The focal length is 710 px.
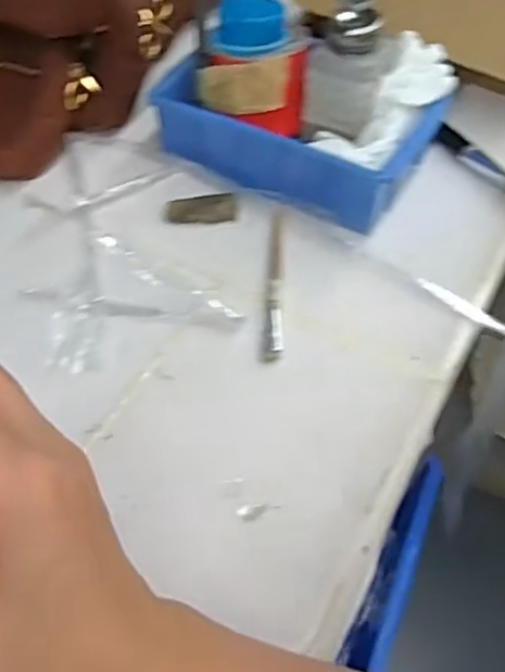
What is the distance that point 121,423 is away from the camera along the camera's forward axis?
1.392ft

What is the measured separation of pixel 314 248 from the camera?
504mm

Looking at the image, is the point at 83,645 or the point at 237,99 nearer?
the point at 83,645

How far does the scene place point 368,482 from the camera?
0.396m

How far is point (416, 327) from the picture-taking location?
1.515 feet

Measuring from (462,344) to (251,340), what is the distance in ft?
0.433

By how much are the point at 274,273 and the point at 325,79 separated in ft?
0.503

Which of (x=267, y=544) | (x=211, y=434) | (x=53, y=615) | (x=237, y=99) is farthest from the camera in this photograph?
(x=237, y=99)

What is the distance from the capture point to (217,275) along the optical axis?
48.3 cm

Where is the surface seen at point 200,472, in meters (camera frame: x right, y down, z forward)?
(-0.030, 0.074, 0.406)

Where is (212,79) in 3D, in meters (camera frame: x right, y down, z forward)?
(-0.030, -0.192, 0.514)

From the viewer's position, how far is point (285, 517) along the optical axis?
38.8 centimetres

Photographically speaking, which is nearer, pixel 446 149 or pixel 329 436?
pixel 329 436

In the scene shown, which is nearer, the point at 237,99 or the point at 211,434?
the point at 211,434

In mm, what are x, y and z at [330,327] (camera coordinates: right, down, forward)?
(49, -7, 460)

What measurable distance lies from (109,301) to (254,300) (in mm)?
96

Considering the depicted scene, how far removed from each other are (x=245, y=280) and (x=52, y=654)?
0.296m

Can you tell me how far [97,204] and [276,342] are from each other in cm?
18.1

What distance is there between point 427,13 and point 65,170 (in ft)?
1.106

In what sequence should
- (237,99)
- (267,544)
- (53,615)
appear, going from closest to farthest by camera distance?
(53,615)
(267,544)
(237,99)

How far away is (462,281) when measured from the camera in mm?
482

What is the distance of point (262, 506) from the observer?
0.393 metres

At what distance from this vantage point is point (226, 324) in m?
0.459
